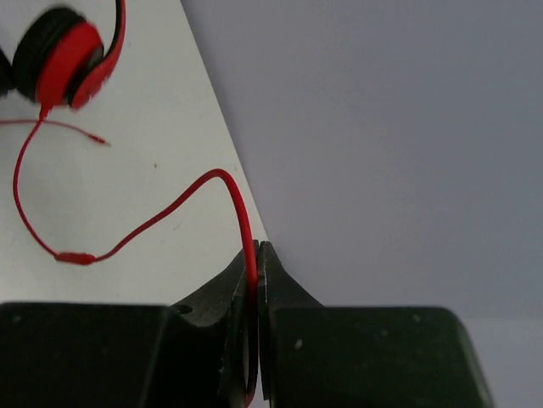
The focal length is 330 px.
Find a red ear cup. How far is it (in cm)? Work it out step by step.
Position in the image: (57, 48)
Edge pixels: (24, 94), (84, 18)
Size in pixels = √((84 − 24)² + (94 − 18)²) = 97 px
True size ≈ 8.1 cm
Depth = focal length × true size ÷ size in pixels = 330 × 8.1 ÷ 97 = 27.6 cm
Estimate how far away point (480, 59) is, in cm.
47.3
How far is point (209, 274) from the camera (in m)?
0.632
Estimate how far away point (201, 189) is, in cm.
64.3
